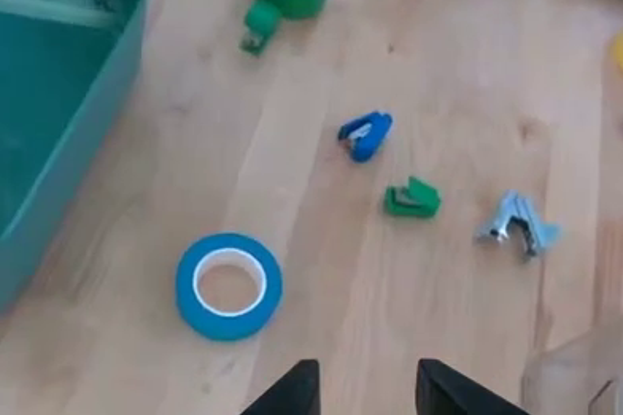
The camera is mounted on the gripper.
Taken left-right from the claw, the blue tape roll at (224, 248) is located 2.6 in to the left.
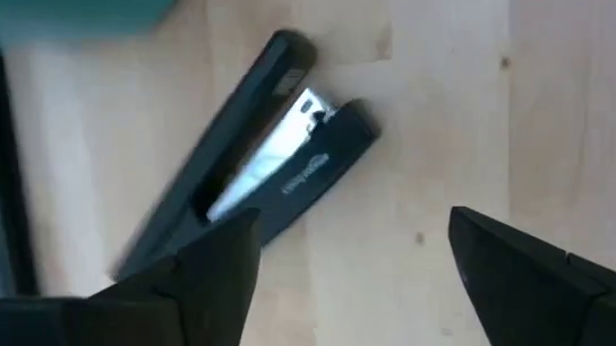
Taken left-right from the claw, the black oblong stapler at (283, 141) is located 1.0 in to the left.
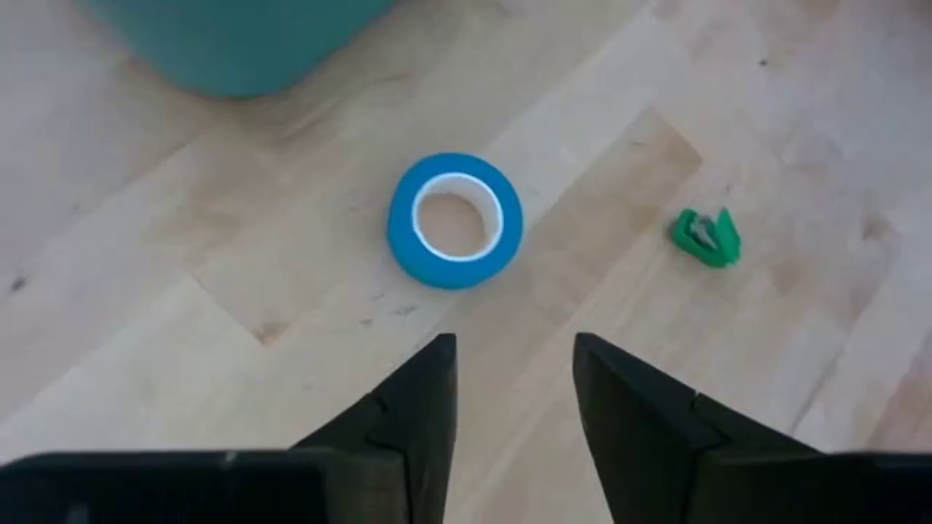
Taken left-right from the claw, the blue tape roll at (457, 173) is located 0.6 in to the left.
